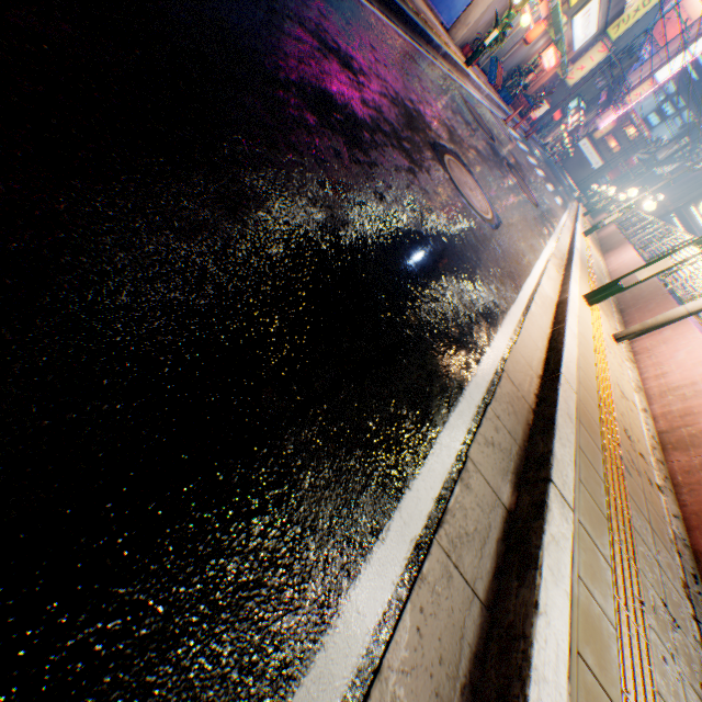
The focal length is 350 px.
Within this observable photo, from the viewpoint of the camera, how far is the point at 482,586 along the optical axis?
1.46 m

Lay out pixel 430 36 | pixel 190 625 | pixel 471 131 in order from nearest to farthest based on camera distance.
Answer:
pixel 190 625 < pixel 471 131 < pixel 430 36

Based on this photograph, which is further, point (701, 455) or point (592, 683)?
point (701, 455)

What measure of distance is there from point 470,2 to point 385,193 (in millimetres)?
14442

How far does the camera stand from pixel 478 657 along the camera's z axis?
50.2 inches

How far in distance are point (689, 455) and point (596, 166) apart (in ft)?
282

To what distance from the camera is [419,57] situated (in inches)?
282

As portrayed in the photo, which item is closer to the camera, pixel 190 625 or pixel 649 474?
pixel 190 625

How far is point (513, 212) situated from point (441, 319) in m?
5.23

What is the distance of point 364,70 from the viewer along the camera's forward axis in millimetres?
3902

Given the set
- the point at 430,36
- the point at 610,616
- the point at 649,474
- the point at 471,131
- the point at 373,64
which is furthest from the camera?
the point at 430,36

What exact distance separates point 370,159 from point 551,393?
2345 millimetres

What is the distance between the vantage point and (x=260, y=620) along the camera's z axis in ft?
2.94

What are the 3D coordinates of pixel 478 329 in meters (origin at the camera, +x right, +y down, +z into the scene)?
(1.00, -0.17, 2.76)

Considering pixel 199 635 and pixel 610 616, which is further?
pixel 610 616

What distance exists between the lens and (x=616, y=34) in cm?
2122

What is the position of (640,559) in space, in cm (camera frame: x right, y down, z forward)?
(187, 135, 227)

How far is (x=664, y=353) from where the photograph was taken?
5992 mm

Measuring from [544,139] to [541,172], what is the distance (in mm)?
35714

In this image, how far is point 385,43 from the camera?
17.8ft

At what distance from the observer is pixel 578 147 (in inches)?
2694

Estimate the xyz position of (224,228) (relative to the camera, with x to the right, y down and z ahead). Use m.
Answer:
(-0.51, -0.49, 1.42)

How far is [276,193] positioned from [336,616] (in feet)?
5.79
